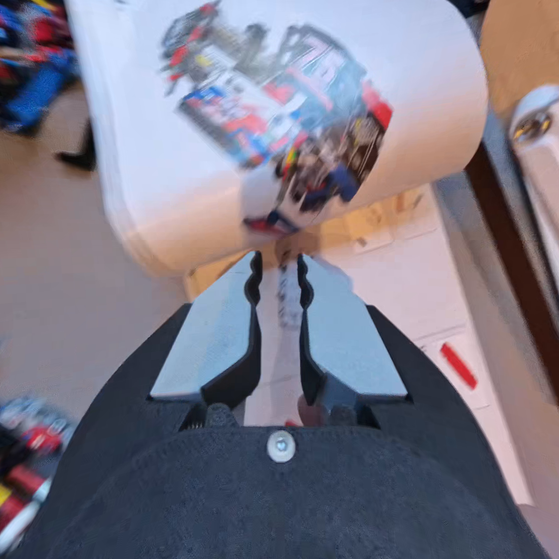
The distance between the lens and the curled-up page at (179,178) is 5.1 inches.
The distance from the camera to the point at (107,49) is 6.1 inches.
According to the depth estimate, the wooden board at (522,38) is 4.3 inches from the camera.
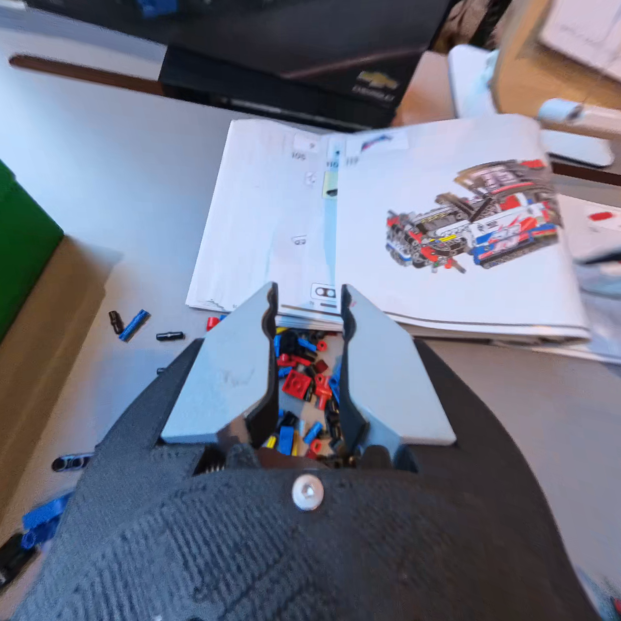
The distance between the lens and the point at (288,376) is 7.2 inches.
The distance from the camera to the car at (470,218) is 8.3 inches.
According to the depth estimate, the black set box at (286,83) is 11.1 inches from the camera.
